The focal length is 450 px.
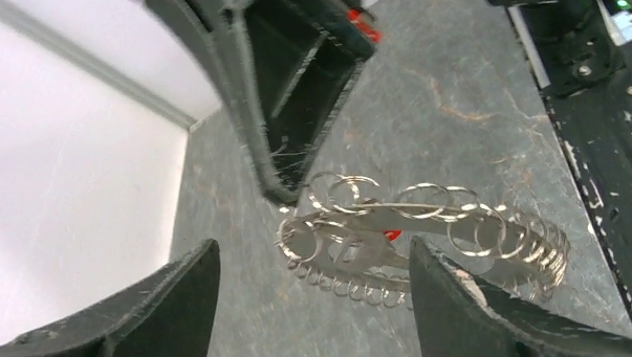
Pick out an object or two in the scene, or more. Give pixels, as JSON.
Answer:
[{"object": "keyring", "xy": [454, 237]}, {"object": "red tag", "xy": [391, 236]}]

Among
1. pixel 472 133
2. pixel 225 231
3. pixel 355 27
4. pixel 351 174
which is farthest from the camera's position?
pixel 225 231

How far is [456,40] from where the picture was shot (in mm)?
636

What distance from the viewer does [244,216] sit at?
2.562ft

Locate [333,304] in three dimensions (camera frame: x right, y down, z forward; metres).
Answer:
(0.023, 0.162, 0.577)

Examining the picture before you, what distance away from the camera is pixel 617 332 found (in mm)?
374

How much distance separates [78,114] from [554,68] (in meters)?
0.82

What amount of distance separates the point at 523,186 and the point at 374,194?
194 mm

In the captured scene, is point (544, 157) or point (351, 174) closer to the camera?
point (544, 157)

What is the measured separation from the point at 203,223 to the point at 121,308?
786 millimetres

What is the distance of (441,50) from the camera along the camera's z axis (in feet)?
2.12

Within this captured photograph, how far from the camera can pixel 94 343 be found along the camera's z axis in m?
0.07

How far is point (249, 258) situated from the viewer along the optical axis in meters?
0.72

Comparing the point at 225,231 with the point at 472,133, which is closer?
the point at 472,133

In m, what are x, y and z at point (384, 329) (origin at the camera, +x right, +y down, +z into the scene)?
(0.078, 0.174, 0.515)

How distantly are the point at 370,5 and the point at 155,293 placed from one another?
792 millimetres

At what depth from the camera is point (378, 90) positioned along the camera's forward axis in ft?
2.28

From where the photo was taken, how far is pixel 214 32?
202 mm
